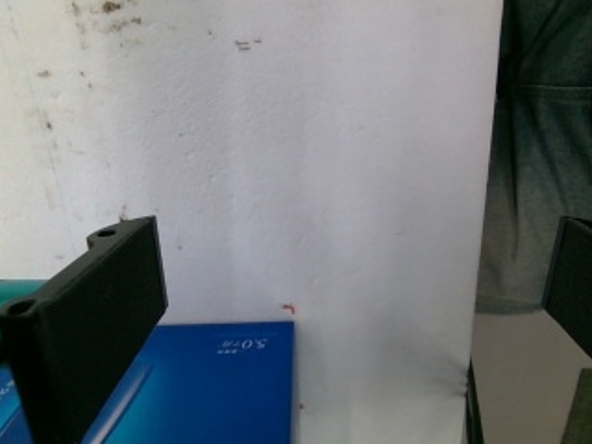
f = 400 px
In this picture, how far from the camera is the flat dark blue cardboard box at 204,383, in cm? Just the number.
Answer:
25.3
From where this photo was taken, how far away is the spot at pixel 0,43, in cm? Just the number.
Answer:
25.5
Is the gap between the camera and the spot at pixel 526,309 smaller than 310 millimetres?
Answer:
no
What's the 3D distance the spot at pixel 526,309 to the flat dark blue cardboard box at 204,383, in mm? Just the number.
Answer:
322
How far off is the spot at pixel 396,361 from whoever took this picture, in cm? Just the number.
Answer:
32.7
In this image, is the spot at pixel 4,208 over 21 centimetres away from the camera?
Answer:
yes
